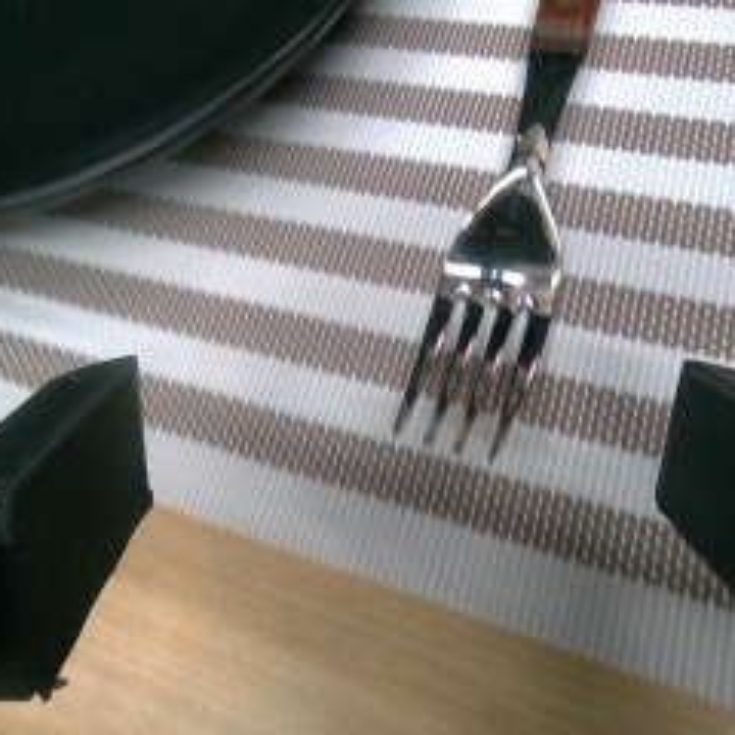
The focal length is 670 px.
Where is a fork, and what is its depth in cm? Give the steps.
Position in the image: (500, 267)
Endpoints: (441, 270), (555, 305)
Size in pixels = √((555 - 441)² + (305 - 270)²) = 119 px
True size ≈ 2.4 cm
Depth = focal length · true size / size in pixels = 670 · 2.4 / 119 = 13.5 cm
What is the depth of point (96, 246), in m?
0.168
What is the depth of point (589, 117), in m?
0.152
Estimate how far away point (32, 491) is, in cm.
6.6
